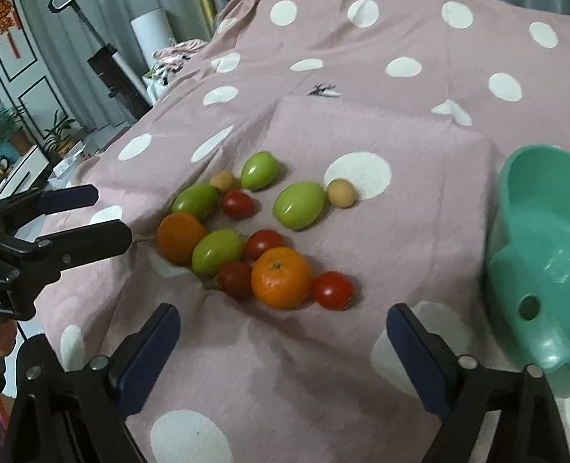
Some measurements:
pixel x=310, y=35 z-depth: 48.0 cm
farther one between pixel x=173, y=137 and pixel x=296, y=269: Pixel x=173, y=137
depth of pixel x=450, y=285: 14.8 cm
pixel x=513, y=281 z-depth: 9.5 cm
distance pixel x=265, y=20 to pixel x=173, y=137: 39.3 cm
